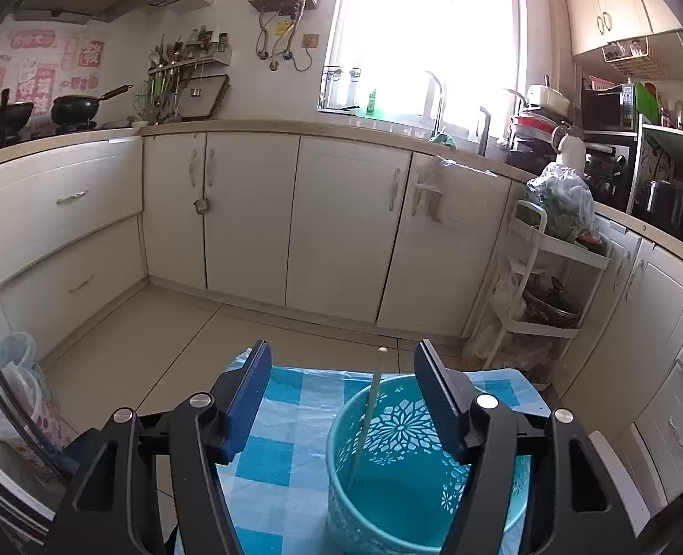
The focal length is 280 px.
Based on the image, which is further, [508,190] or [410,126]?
[410,126]

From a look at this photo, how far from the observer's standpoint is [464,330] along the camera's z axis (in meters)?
1.087

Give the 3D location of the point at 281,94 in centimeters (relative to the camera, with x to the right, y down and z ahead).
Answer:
(-32.0, -97.0, 124.7)

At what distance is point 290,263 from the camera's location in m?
1.054

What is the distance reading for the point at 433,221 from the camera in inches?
35.63

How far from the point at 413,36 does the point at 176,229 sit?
1.581 m

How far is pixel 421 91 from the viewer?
1232 mm

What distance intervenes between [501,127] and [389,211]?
1.015 m

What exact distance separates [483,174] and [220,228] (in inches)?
37.09

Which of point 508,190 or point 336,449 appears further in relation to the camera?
point 508,190

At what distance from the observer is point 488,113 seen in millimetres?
1045

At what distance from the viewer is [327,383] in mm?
363

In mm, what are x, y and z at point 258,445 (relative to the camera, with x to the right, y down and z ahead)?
(-92, 186, 262)

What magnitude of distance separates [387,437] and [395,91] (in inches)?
61.06

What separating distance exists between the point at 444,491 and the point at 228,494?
20.7 cm

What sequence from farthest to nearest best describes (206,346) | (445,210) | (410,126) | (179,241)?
(410,126), (179,241), (206,346), (445,210)

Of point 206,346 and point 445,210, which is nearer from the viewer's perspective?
point 445,210

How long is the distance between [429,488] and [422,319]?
915 millimetres

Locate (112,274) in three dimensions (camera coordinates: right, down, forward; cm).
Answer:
(-98.1, -0.7, 91.5)

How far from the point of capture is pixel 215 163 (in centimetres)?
90.8

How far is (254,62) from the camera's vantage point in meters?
1.159

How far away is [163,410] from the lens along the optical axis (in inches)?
26.01

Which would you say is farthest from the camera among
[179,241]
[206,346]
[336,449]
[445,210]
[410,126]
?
[410,126]
